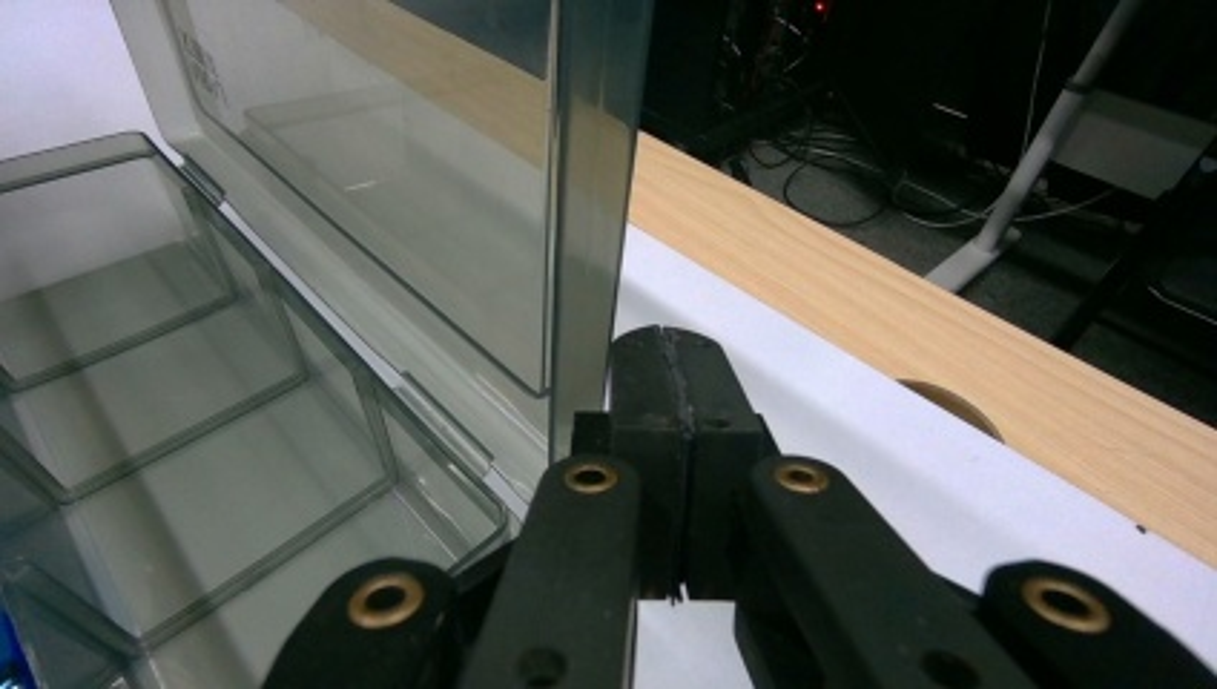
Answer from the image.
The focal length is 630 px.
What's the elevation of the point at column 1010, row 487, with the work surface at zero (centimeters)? About 0.0 cm.
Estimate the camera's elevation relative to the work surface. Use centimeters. About 14.1 cm.
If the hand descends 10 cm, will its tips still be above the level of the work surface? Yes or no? No.
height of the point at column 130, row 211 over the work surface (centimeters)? About 1.8 cm.
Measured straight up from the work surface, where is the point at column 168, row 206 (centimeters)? About 1.6 cm.
